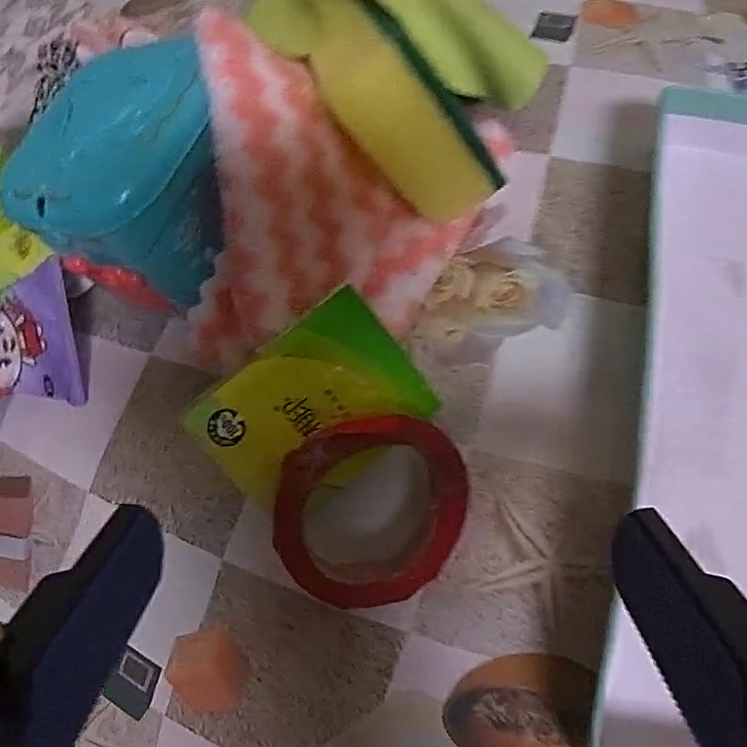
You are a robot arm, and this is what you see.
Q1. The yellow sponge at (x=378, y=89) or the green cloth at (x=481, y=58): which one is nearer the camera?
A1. It looks like the yellow sponge is nearer.

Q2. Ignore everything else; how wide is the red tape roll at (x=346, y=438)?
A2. It measures about 5.2 cm.

